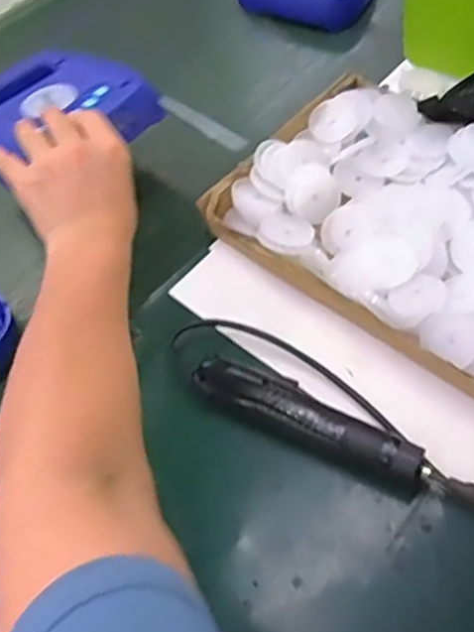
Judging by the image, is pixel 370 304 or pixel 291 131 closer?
pixel 370 304

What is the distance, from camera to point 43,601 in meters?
0.28

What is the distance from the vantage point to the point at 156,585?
0.28 metres

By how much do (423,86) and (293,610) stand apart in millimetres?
578

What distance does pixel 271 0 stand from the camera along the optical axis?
810mm

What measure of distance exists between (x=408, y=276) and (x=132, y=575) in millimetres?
364

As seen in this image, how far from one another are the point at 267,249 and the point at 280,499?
22.1cm

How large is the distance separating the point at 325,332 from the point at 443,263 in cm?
12.5

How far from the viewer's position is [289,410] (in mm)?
510

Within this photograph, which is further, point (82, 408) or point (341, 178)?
point (341, 178)

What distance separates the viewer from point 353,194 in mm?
630

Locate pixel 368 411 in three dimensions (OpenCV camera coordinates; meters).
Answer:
(0.111, 0.078, 0.526)

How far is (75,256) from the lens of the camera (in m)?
0.49

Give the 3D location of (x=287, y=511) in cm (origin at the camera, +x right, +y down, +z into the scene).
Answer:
(4.2, 15.0, 50.1)

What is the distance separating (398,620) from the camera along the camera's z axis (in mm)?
447

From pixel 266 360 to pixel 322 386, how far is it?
0.185 ft

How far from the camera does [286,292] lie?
61.1 cm

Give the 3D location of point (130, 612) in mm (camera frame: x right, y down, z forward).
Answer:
(-40, 117, 269)

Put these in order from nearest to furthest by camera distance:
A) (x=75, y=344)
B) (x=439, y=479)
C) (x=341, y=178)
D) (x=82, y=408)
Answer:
(x=82, y=408) < (x=75, y=344) < (x=439, y=479) < (x=341, y=178)

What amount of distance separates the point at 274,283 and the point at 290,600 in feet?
0.92

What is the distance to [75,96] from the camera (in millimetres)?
631

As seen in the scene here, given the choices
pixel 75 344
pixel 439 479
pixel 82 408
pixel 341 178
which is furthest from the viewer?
pixel 341 178
